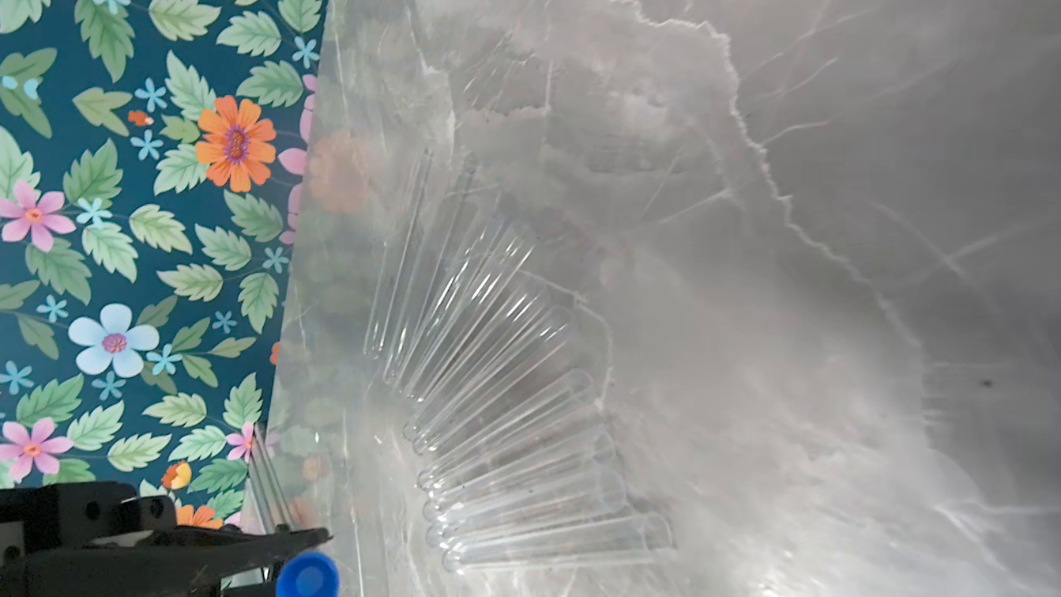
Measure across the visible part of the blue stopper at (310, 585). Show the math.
True span ~ 1.6 cm
Endpoints: (276, 585), (338, 585)
Span in the image = 338 - 276 = 62 px
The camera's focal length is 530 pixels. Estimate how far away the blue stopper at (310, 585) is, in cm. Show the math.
Depth = focal length * true span / span in the image = 530 * 1.6 / 62 = 13.7 cm
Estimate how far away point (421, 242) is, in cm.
36.4
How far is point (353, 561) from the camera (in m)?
0.422
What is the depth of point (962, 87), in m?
0.130
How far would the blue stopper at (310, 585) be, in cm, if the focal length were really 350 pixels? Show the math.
Depth = focal length * true span / span in the image = 350 * 1.6 / 62 = 9.0 cm
